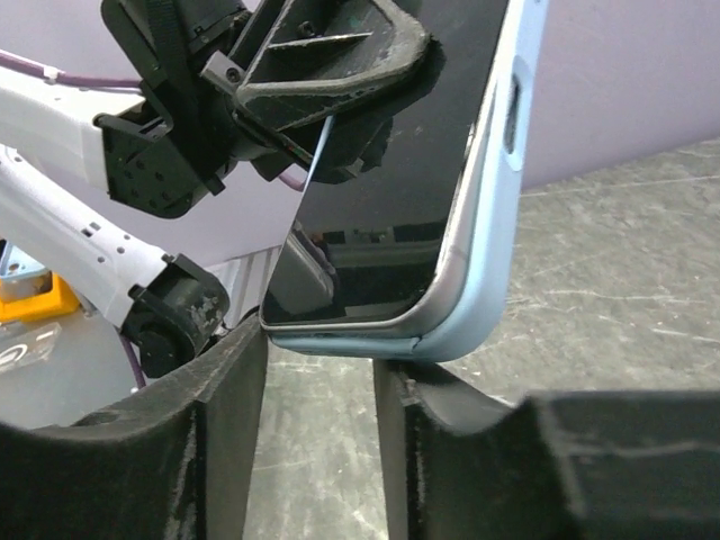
Query: Can you tell how far point [160, 383] is from the camera? Report lengths in mm.
Result: That's 92 millimetres.
Query: Can you tell how far point [513, 330] is from the camera? Report lengths in mm.
Result: That's 472 millimetres.
Query: Can you tell how far point [662, 273] is from the camera? Report lengths in mm.
Result: That's 481 millimetres.
Query: Can you tell how far point [350, 30] is from the camera? Report lengths in mm.
Result: That's 165 millimetres.
Query: Can you tell how far point [379, 282] is from the camera? Report lengths in mm.
Result: That's 104 millimetres.
